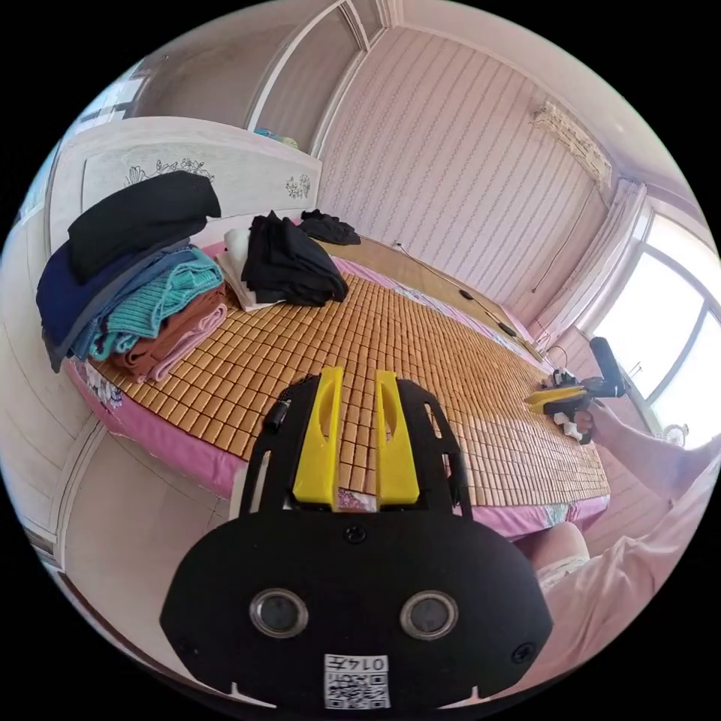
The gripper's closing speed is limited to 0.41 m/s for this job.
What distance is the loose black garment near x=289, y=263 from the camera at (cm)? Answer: 45.1
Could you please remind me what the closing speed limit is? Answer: 0.41 m/s
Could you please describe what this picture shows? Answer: A fisheye view of a bedroom shows a black gripper with yellow fingers in front of a bed with a tiled mat and folded clothes on it, while a person at the right holds another yellow-tipped device.
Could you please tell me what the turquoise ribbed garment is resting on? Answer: It is resting on a reddish-brown garment in the stack.
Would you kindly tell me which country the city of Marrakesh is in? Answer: Marrakesh is in Morocco.
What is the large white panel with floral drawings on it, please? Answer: It is the headboard of the bed.
